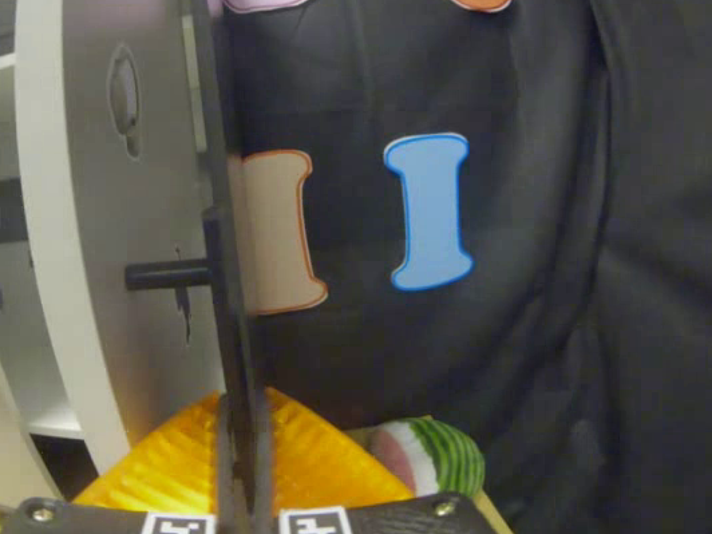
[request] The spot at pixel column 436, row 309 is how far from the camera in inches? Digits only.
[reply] 24.0
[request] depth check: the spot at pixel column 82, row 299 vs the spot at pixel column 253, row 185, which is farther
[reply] spot at pixel column 253, row 185
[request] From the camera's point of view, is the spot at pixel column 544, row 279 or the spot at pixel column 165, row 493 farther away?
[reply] spot at pixel column 544, row 279
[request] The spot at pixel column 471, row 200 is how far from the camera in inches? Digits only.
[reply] 22.0
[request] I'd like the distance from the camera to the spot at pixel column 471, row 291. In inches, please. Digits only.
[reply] 23.4
